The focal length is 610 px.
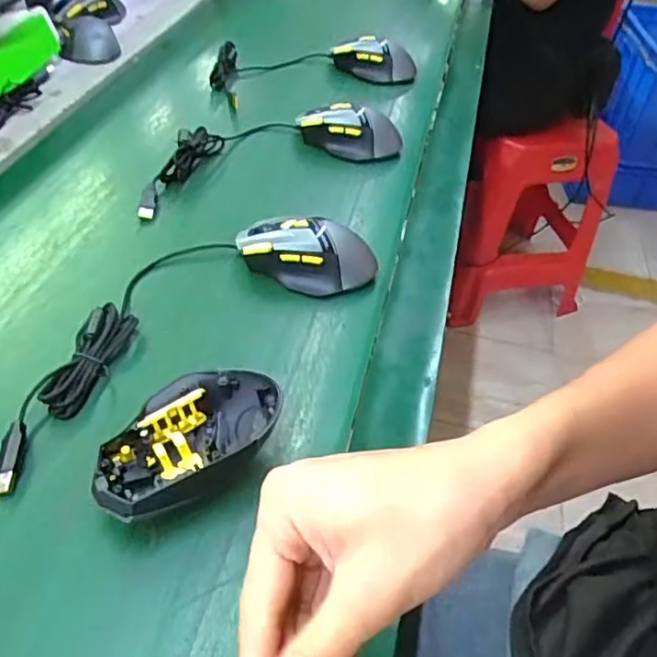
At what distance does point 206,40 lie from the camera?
112.8cm

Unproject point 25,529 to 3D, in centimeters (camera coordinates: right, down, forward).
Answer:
(-17.7, 11.8, 35.9)

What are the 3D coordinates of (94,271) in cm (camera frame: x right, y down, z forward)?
(-19.3, -4.7, 50.7)

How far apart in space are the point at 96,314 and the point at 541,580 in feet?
1.170

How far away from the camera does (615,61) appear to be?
4.422 ft

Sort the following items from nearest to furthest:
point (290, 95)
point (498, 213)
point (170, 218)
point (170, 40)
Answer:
point (170, 218) < point (290, 95) < point (170, 40) < point (498, 213)

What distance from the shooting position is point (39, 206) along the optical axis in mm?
558

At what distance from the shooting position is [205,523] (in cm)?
36.6

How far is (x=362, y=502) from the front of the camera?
0.742 ft

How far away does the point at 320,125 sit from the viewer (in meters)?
0.662

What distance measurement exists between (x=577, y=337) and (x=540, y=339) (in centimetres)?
11.2

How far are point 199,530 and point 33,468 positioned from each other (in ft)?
0.368

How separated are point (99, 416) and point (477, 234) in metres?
1.124

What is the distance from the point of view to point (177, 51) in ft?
3.520

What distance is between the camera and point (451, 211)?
605 millimetres

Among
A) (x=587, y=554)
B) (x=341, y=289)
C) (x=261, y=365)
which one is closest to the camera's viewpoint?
(x=587, y=554)

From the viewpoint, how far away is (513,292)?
1.565 m

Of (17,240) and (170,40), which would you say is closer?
(17,240)

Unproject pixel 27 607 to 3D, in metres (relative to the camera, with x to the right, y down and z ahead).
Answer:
(-0.166, 0.154, 0.339)

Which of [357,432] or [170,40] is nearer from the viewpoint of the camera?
[357,432]

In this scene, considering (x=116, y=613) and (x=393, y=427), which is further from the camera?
(x=393, y=427)

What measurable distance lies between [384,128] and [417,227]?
0.477 ft

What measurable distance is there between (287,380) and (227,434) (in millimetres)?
71
